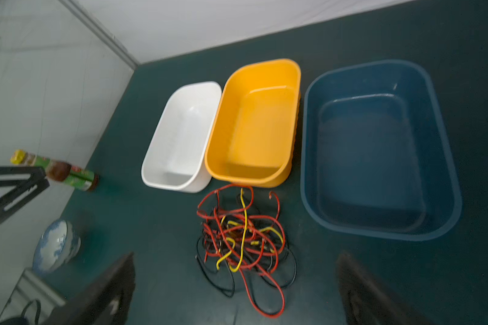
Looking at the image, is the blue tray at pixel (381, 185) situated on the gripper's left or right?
right

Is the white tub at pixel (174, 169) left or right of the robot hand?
left

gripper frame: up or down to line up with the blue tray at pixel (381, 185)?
down

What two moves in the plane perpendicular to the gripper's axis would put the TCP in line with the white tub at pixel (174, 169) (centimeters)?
left: 15, then down: 18

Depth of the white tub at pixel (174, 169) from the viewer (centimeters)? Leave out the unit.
50

